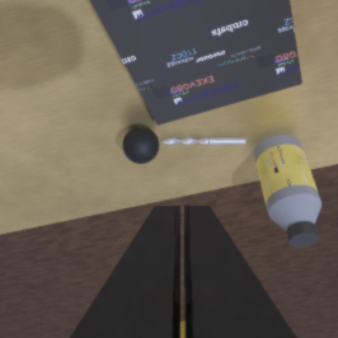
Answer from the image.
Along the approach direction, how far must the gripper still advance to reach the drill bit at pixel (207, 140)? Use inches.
12.4 inches.
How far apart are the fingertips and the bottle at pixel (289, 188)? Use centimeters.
34.2 centimeters.
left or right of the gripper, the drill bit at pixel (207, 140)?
Right.
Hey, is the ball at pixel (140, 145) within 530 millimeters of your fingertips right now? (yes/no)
Yes.
